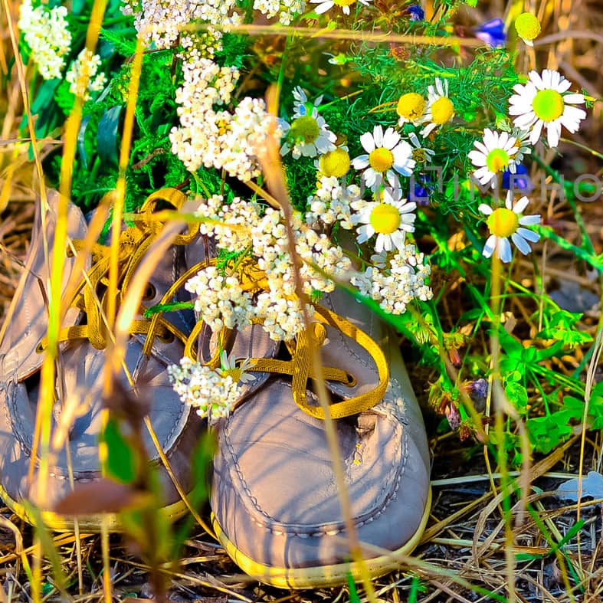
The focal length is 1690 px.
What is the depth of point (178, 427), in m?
0.527
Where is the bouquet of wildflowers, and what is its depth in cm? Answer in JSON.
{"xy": [282, 52], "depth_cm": 56.1}
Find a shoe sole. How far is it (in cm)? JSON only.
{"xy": [320, 571], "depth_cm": 49.8}
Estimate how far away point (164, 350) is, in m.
0.539
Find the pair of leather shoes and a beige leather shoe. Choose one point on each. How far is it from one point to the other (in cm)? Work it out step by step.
Pair of leather shoes: at (253, 439), depth ≈ 52.6 cm
Beige leather shoe: at (90, 363), depth ≈ 53.7 cm
Offset across the image ≈ 5.8 cm
Depth offset = 53.7 - 52.6 = 1.1 cm
Straight-line distance = √(offset across the image² + depth offset²) = √(5.8² + 1.1²) = 5.9 cm
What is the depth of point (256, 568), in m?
0.503
